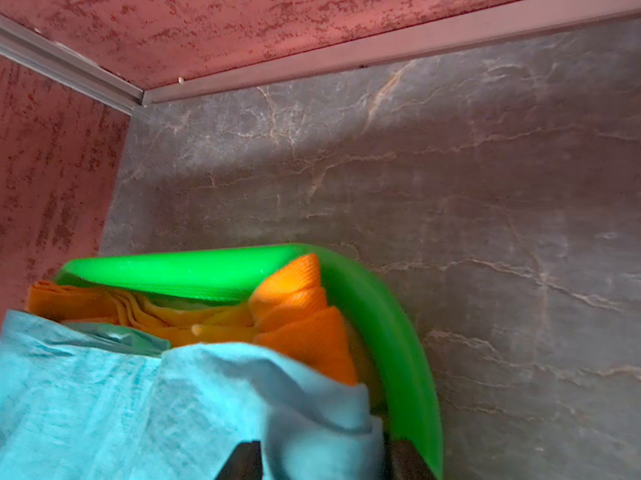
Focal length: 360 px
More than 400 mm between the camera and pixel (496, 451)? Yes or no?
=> No.
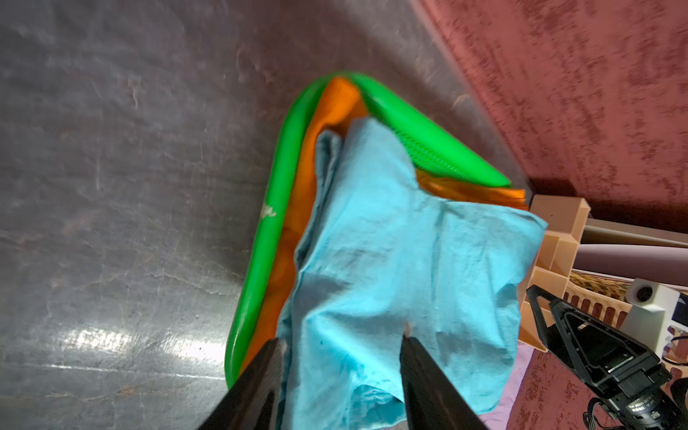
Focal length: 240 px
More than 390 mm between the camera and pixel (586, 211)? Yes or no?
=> Yes.
